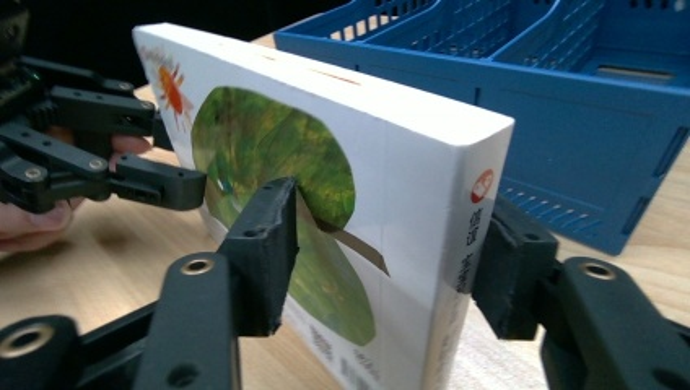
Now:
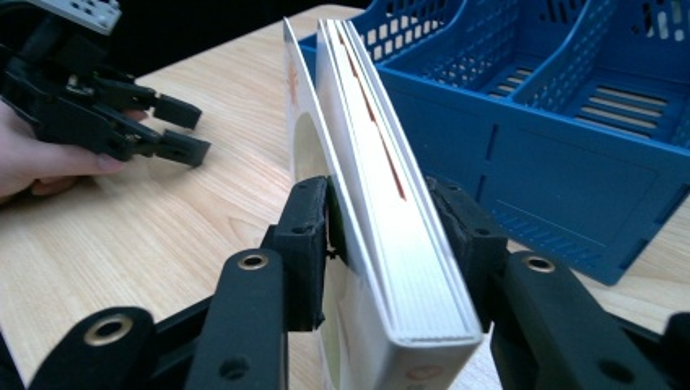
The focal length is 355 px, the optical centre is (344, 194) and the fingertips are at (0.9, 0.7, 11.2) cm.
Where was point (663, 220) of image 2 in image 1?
[662, 172]
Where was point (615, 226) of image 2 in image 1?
[613, 186]
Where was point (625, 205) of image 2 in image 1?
[620, 160]
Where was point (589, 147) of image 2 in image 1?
[576, 98]
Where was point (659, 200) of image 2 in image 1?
[656, 149]
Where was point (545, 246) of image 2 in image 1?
[542, 217]
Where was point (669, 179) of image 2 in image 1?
[664, 123]
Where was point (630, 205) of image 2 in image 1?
[626, 159]
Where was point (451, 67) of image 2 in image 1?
[441, 50]
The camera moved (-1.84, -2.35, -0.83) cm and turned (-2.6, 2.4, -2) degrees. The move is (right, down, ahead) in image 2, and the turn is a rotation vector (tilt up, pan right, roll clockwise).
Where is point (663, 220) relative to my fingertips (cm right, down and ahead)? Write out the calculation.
In image 1: (662, 172)
Lens distortion: small
With the camera's turn undone = (662, 172) rotated by (2.6, -2.4, 2) degrees = (638, 167)
Parallax in y = 167 - 220 = -53 px
Pixels from centre = 167 - 194 = -27 px
Depth = (focal length · move down - pixels from centre · move ahead) / parallax = (355 · (-2.35) - (-27) · (-0.83)) / (-53) = (-834.25 - 22.41) / (-53) = -856.66 / (-53) = 16.2 cm
Right of the camera = (x - centre x) · depth / focal length = (663 - 344) · 16.2 / 355 = 14.6 cm
Down from the camera = (y - centre y) · depth / focal length = (220 - 194) · 16.2 / 355 = 1.2 cm
From the fingertips = (right, down, depth) - fingertips = (14.6, 1.2, 16.2) - (0.9, 0.7, 11.2) = (13.7, 0.5, 5.0) cm
Would closing now pinch that exact spot? no
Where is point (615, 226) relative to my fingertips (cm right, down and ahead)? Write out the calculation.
In image 1: (613, 186)
Lens distortion: small
With the camera's turn undone = (613, 186) rotated by (2.6, -2.4, 2) degrees = (591, 179)
Parallax in y = 179 - 226 = -47 px
Pixels from centre = 179 - 194 = -15 px
Depth = (focal length · move down - pixels from centre · move ahead) / parallax = (355 · (-2.35) - (-15) · (-0.83)) / (-47) = (-834.25 - 12.45) / (-47) = -846.7 / (-47) = 18.0 cm
Right of the camera ≈ 13.9 cm
Down from the camera ≈ 1.6 cm
From the fingertips = (right, down, depth) - fingertips = (13.9, 1.6, 18.0) - (0.9, 0.7, 11.2) = (13.0, 0.9, 6.8) cm
Would closing now pinch that exact spot? no
